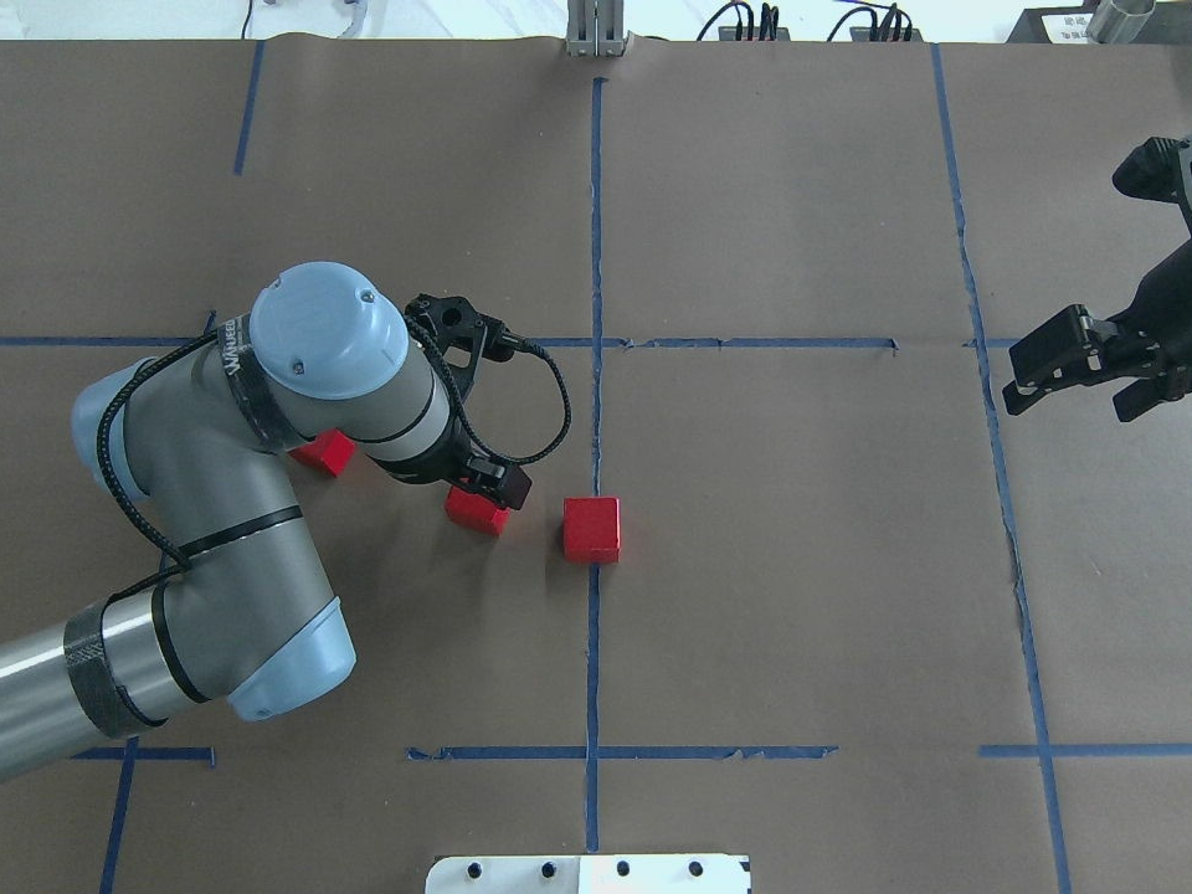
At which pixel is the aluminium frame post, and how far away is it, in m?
(594, 27), 0.990 m
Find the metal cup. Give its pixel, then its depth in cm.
(1113, 21), 107.8 cm
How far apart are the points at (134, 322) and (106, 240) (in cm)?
11.2
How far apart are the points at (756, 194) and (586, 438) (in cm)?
34.9
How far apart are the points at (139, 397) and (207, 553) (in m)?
0.095
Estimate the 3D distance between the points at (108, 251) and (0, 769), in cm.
63.4
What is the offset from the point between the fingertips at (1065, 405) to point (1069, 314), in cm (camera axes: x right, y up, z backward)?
-4.8, 5.1, 9.7
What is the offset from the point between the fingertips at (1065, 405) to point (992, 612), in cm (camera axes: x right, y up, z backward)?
2.3, -18.3, -17.4
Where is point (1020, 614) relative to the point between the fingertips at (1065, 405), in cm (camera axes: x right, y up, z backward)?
4.7, -18.4, -17.2
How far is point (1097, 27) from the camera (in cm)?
108.4
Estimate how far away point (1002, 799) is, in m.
0.746
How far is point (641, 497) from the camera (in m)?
0.840
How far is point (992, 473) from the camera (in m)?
0.852
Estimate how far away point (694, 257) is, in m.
0.935
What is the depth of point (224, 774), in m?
0.746
